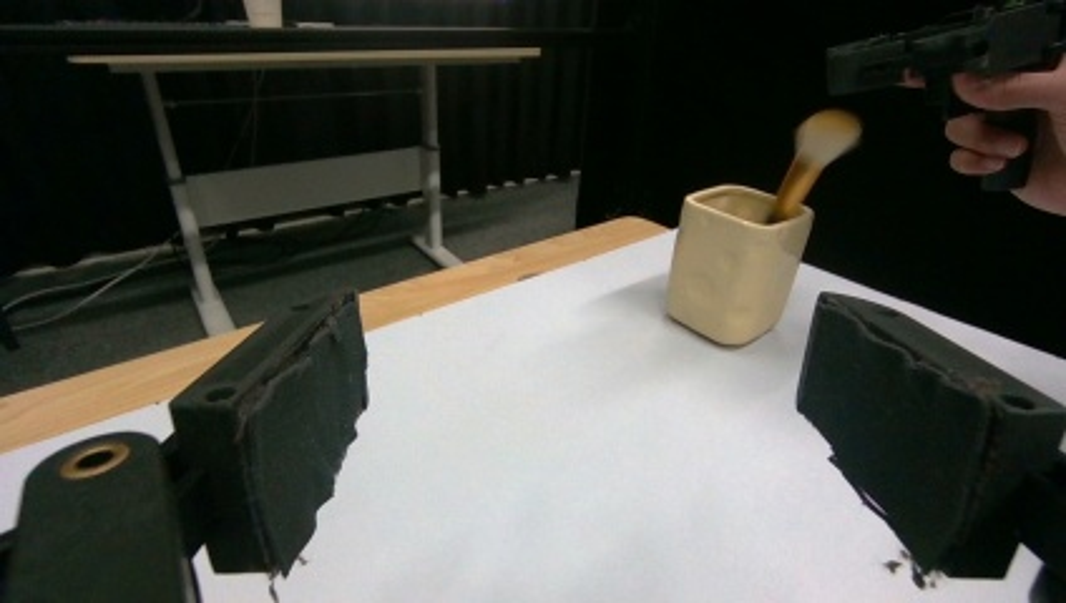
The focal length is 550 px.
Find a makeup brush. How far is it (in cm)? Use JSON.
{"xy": [828, 134], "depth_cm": 38.3}
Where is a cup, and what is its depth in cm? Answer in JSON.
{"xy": [737, 255], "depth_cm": 41.4}
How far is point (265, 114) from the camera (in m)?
1.81
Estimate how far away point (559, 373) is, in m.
0.41
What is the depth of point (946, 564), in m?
0.07
